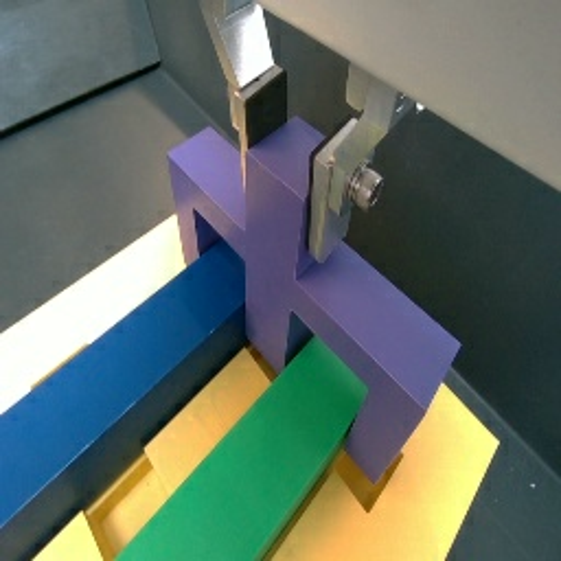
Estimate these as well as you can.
Question: I need to know which of pixel (110, 62) and pixel (233, 448) is farther from the camera.
Answer: Pixel (110, 62) is the farther one.

Question: Do you think pixel (345, 198) or pixel (123, 294) is closer to the camera?
Answer: Should be pixel (345, 198).

Question: Find the depth of pixel (428, 358).
Answer: 13.0 cm or so.

